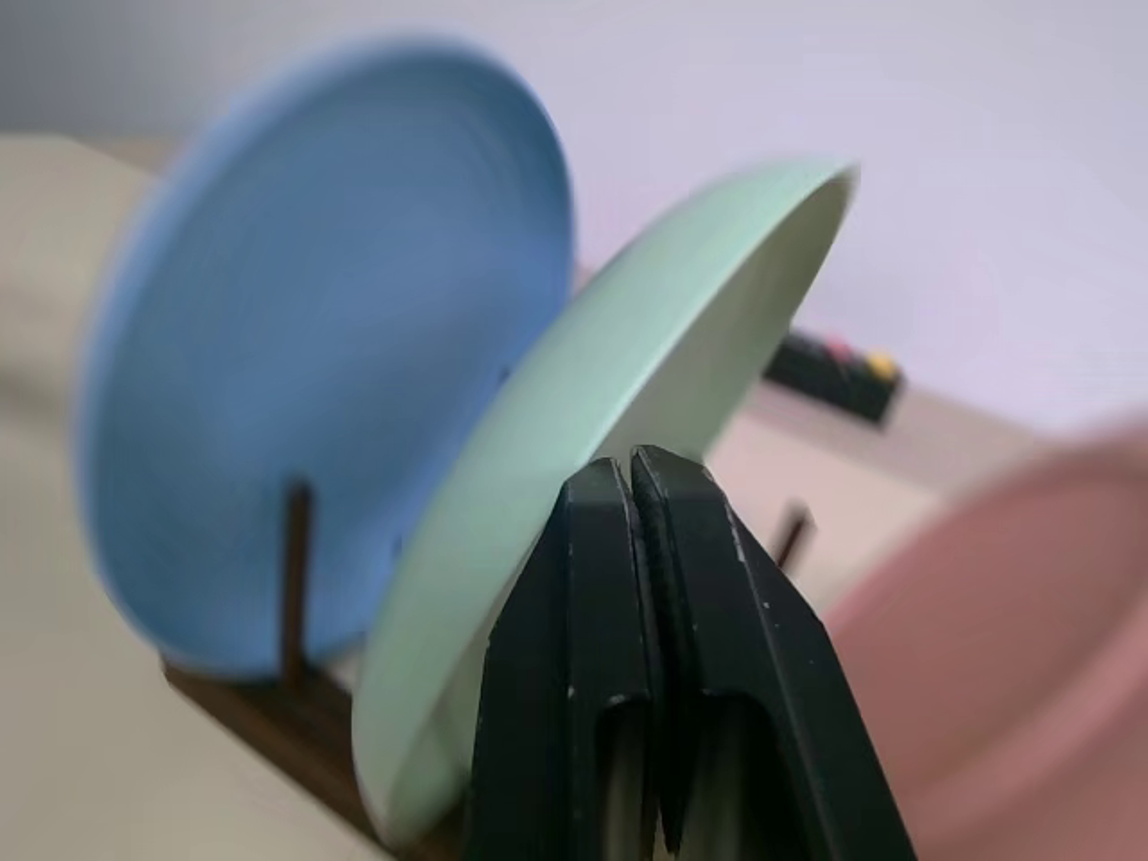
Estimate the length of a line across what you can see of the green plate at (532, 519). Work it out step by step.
Physical size ≈ 12.4 cm
Endpoints: (356, 765), (790, 162)
Size in the image = √((790 − 356)² + (765 − 162)²) = 743 px
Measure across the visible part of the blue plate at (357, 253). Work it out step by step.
Physical size ≈ 16.5 cm
Endpoints: (133, 623), (479, 54)
Size in the image = √((479 − 133)² + (623 − 54)²) = 666 px
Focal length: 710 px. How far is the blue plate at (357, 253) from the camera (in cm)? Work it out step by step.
Depth = focal length × physical size / size in the image = 710 × 16.5 / 666 = 17.6 cm
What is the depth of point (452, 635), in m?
0.092
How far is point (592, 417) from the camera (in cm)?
9.0
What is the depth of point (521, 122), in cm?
21.7
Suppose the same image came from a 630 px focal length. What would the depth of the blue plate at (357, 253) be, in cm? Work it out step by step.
Depth = focal length × physical size / size in the image = 630 × 16.5 / 666 = 15.6 cm
